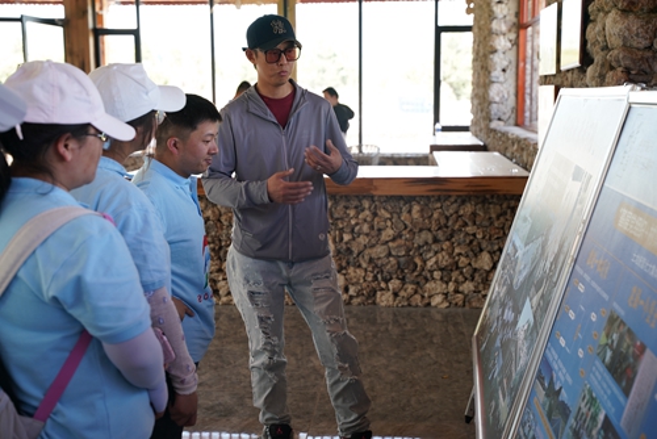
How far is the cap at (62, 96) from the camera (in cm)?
191.0
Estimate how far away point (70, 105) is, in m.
1.835
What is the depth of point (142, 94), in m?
2.238
